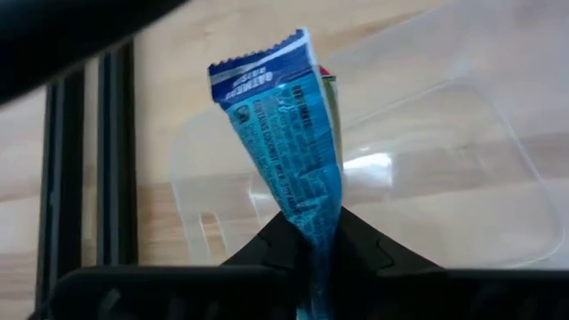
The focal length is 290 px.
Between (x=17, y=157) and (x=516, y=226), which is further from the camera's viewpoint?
(x=17, y=157)

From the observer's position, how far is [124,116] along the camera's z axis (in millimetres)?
227

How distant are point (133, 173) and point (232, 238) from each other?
97mm

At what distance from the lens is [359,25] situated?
21.0 cm

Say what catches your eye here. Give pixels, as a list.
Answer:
- small clear container [444, 160]

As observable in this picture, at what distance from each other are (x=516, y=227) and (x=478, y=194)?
0.028 metres

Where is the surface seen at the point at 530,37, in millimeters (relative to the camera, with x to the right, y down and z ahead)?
(161, -83, 188)

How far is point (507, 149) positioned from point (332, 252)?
166 mm

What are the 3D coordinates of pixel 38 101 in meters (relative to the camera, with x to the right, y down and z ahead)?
(-0.222, -0.055, 0.255)

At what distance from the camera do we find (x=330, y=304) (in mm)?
84

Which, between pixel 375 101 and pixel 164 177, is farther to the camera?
pixel 164 177

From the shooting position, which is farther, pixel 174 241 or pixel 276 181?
pixel 174 241

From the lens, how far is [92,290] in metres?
0.035

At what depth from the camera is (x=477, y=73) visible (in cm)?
19.1

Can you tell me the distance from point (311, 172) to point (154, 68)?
22.1 cm

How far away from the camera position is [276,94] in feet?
0.218

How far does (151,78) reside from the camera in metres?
0.239

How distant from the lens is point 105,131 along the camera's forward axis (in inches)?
8.83
